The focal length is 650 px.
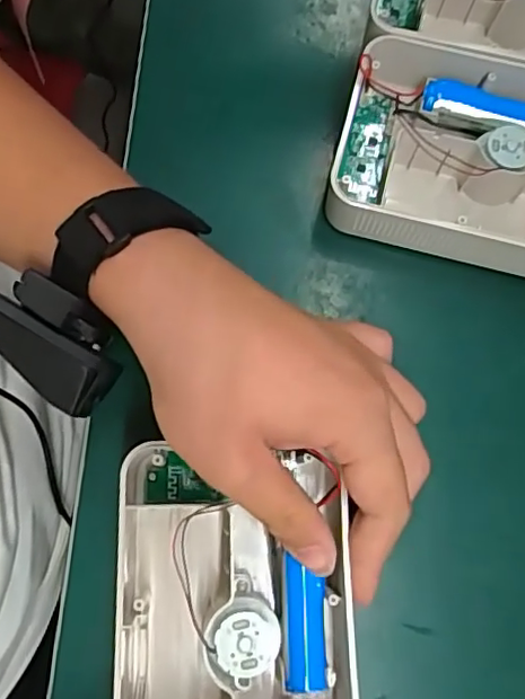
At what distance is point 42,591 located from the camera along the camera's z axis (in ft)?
1.306

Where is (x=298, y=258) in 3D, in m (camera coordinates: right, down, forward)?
(0.020, -0.050, 0.352)

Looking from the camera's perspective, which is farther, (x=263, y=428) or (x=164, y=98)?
(x=164, y=98)

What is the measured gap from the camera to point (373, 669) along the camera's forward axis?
1.013ft

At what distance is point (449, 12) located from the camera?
1.193ft

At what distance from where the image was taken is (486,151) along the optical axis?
1.051 ft

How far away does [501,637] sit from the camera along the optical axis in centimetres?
32.1

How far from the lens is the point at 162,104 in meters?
0.454

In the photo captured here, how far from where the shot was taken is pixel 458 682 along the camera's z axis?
12.30 inches

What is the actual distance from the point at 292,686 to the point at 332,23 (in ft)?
1.148

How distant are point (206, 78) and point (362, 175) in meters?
0.149

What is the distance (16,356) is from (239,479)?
0.344 feet

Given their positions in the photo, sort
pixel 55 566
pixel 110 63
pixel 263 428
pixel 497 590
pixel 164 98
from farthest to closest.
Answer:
pixel 110 63
pixel 164 98
pixel 55 566
pixel 497 590
pixel 263 428

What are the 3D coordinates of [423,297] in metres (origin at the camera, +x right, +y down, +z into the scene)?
(0.086, -0.029, 0.348)

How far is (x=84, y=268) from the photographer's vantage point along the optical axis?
0.255 meters

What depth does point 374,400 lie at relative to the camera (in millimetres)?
254

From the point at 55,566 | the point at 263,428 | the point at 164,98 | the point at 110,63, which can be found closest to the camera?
the point at 263,428

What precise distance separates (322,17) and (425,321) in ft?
0.628

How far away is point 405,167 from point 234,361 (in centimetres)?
17.3

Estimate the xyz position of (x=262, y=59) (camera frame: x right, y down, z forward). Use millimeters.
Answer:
(0, -179, 390)

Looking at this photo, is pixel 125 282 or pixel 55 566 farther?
pixel 55 566

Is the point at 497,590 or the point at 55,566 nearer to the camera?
the point at 497,590

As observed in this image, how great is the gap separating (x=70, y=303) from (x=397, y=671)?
0.224 m
